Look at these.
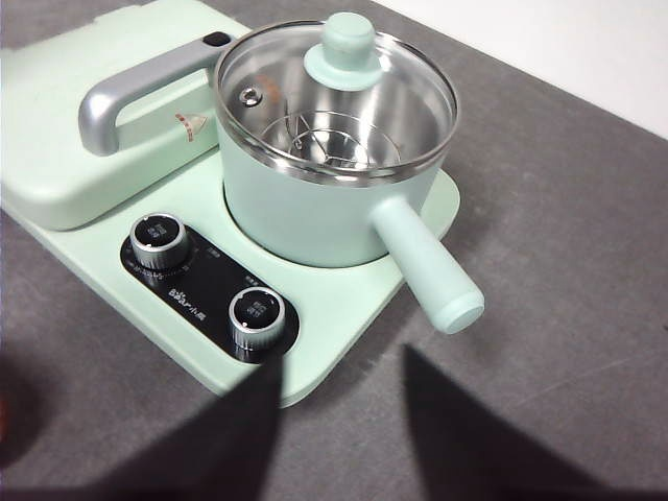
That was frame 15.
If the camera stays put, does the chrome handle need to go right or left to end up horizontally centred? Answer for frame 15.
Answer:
right
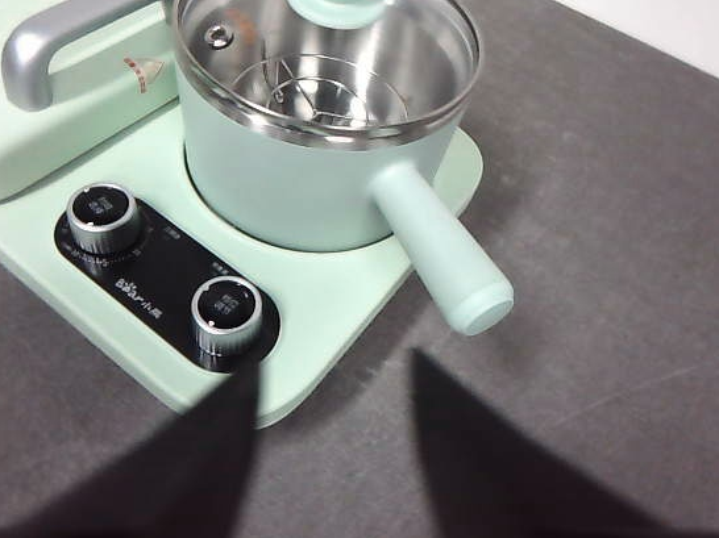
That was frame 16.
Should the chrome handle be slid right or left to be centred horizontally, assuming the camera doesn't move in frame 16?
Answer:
right
